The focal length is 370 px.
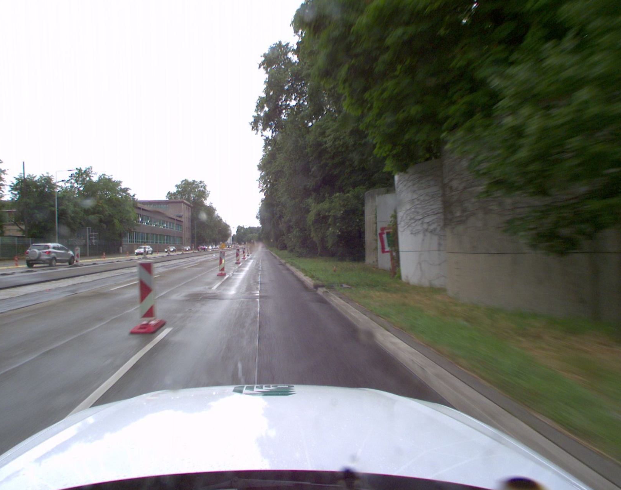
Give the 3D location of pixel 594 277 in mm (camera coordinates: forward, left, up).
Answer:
(7731, -5140, -584)

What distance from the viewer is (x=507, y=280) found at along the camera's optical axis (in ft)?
28.3

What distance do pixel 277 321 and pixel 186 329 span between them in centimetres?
178

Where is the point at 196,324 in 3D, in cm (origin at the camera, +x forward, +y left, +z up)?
(686, 218, -150)

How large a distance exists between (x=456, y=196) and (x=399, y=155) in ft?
12.0

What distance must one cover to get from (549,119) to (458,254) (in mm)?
5421

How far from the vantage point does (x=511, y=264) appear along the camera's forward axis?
8.53 metres

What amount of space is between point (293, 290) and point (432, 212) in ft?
17.5

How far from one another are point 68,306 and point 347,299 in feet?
22.5

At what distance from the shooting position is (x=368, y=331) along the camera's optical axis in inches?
265

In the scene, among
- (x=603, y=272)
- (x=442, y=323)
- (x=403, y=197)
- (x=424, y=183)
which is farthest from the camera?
(x=403, y=197)

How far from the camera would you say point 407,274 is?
1454 cm

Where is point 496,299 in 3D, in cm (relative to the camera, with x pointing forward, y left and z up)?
(880, -396, -117)

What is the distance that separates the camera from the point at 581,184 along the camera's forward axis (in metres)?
6.74

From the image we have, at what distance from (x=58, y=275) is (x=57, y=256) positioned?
10540mm

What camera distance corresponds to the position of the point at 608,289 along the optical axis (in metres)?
7.62

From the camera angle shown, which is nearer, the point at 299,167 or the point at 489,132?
the point at 489,132

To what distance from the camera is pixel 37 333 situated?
576cm

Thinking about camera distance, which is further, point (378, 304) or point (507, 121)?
point (378, 304)

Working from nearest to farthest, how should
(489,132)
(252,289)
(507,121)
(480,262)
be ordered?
(507,121), (489,132), (480,262), (252,289)

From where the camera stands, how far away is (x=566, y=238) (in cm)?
650

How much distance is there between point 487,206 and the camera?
8895mm

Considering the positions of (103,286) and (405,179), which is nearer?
(103,286)
